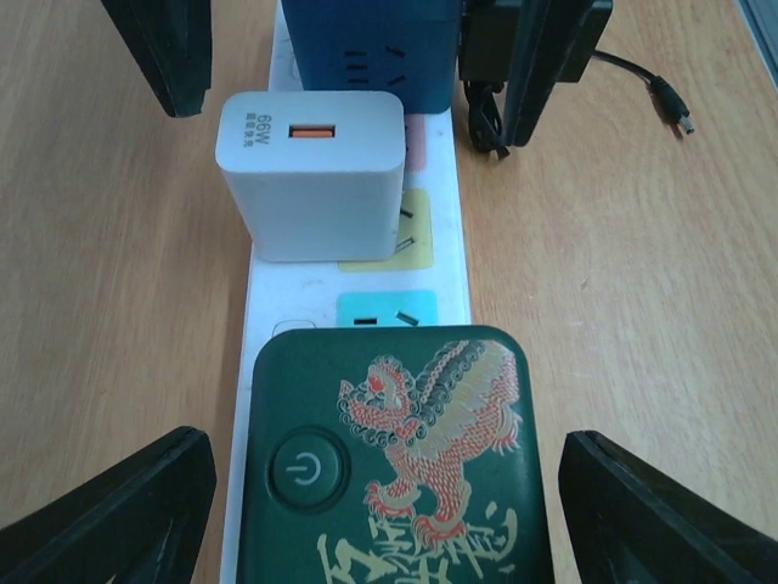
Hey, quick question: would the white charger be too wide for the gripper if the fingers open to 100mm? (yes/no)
No
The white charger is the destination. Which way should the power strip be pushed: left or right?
Left
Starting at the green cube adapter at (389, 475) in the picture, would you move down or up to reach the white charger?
Up
